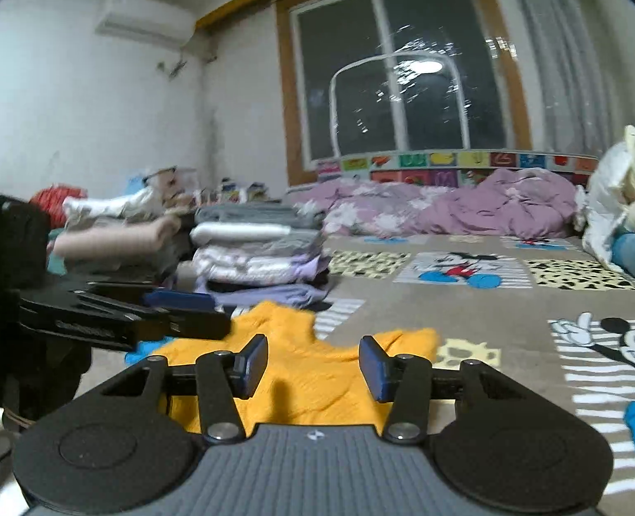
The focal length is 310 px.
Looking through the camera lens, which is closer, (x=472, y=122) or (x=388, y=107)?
(x=472, y=122)

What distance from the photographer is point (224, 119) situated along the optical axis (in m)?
2.248

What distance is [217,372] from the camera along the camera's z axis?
0.079 meters

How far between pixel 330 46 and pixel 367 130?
0.718 metres

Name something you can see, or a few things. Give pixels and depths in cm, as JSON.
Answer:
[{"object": "cartoon-print bedspread", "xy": [462, 320], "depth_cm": 40.8}]

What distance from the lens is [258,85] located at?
2.049 meters

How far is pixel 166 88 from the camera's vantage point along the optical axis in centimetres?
189.5

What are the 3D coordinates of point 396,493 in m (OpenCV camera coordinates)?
(0.013, 0.037, 0.037)

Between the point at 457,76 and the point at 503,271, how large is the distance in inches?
55.09

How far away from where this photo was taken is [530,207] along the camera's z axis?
3.500ft

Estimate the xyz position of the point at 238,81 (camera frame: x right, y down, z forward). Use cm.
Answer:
(-62.4, -142.2, 211.7)

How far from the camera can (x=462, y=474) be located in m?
0.038

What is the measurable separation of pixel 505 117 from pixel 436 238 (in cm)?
95.7

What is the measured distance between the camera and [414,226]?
1322mm

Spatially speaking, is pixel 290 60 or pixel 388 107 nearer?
pixel 388 107

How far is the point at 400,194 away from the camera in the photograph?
5.078 ft

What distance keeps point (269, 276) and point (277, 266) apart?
22 millimetres

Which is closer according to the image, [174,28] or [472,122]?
[472,122]
